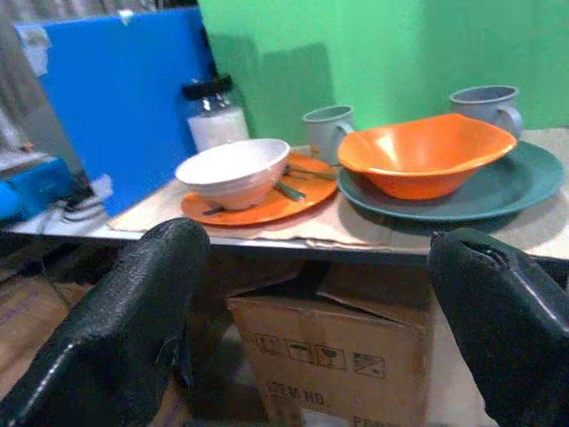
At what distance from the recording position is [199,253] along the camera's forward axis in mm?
93

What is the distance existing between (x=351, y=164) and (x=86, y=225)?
0.44 metres

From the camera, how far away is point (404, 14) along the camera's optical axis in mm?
540

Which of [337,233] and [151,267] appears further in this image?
[337,233]

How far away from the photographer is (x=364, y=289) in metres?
0.58

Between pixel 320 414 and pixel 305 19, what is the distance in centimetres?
75.3

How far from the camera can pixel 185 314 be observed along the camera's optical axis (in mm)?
85

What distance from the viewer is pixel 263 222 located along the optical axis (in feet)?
1.48

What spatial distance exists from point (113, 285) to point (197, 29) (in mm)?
753

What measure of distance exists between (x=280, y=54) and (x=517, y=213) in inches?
18.32

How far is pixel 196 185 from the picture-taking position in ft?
1.42

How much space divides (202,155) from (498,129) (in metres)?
0.40

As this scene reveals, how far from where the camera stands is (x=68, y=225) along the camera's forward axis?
0.59 meters

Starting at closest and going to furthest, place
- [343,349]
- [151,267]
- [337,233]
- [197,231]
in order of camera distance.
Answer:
[151,267]
[197,231]
[337,233]
[343,349]

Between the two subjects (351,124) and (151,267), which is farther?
(351,124)

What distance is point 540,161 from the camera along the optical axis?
393 mm

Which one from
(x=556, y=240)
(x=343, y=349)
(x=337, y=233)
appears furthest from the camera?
(x=343, y=349)

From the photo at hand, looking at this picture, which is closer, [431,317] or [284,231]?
[284,231]

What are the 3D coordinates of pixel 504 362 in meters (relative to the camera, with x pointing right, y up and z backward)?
(0.041, -0.028, -0.069)

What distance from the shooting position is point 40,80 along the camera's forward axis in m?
0.47

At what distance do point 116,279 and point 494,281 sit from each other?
7.3 cm

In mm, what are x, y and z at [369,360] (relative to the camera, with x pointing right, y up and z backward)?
(132, -236, -587)

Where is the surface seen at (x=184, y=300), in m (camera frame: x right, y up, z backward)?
(-0.024, -0.020, -0.084)
